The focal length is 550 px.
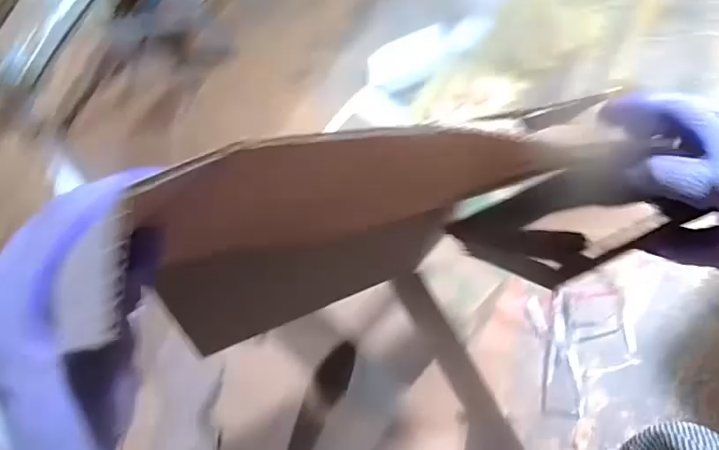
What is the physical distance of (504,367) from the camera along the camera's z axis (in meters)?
1.380

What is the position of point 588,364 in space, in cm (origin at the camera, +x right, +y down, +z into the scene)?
(59.6, 36.0, 129.7)

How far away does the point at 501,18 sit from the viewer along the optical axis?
1.424 meters

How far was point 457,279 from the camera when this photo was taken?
96.5cm

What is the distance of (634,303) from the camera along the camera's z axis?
1319 mm

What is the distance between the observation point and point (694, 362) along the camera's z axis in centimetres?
121.6

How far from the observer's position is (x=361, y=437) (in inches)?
49.93

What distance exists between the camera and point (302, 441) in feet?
4.068

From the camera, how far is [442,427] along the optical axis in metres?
1.345

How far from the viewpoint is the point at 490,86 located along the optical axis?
4.696 feet
